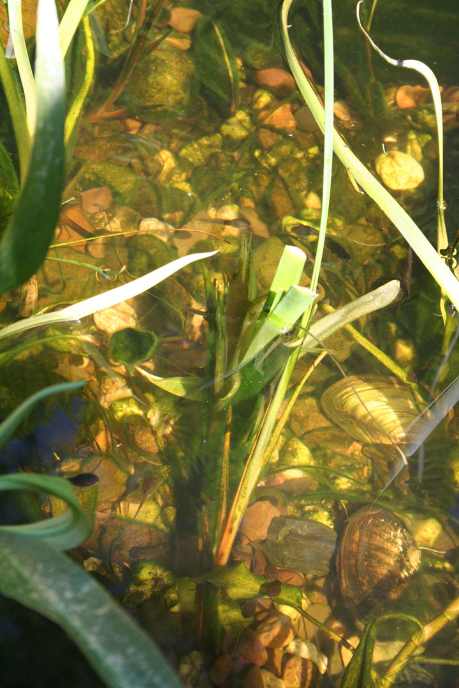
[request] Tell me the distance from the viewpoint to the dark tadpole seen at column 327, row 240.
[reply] 19.6 inches.
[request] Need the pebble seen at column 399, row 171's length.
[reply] 2.1 inches.
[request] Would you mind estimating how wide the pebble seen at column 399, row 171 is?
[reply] 1.5 inches.
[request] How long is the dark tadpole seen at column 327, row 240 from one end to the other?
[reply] 2.5 inches.
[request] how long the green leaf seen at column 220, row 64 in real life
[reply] 4.2 inches.
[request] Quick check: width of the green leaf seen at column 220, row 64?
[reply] 1.7 inches.
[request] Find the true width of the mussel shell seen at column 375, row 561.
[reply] 2.4 inches.
